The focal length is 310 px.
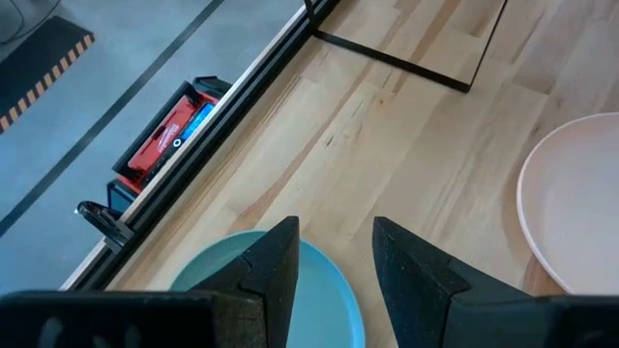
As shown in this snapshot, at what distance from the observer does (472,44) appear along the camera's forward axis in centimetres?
35.8

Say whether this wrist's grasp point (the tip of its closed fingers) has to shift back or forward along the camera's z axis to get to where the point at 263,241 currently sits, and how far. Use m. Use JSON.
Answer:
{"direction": "back", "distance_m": 0.027}

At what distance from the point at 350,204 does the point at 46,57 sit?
8.082 ft

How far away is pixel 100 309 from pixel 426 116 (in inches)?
13.42

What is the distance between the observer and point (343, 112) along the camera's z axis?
1.156 feet

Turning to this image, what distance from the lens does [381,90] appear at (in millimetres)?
355

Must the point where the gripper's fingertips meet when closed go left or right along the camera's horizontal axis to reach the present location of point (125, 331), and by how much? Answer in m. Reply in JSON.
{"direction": "left", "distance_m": 0.031}

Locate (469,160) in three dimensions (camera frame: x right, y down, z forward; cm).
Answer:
(15.5, -1.5, 30.5)

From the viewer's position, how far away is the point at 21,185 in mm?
1566

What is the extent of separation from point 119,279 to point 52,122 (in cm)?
188.8

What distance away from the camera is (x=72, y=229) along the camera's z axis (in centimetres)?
140.1

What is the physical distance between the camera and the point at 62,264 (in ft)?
4.402

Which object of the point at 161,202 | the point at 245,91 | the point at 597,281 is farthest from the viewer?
the point at 245,91

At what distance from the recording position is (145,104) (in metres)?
1.615

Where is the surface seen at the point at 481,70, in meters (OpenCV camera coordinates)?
(0.187, -0.118, 0.342)

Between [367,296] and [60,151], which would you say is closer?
[367,296]

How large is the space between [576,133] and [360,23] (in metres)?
0.267

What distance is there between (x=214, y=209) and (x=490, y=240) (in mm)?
269

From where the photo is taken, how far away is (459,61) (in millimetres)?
352

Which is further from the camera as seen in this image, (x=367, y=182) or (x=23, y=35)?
(x=23, y=35)

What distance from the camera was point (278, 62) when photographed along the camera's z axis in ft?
1.261

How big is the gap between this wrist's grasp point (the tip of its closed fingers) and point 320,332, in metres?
0.193

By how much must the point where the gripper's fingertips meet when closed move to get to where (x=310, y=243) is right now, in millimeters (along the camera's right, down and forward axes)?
(-11, 45, 192)

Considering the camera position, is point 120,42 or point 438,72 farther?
point 120,42

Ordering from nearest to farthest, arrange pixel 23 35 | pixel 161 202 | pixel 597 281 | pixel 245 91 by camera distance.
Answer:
pixel 597 281 < pixel 161 202 < pixel 245 91 < pixel 23 35

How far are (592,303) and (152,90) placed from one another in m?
1.894

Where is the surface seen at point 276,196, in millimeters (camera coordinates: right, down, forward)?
(-37, 21, 327)
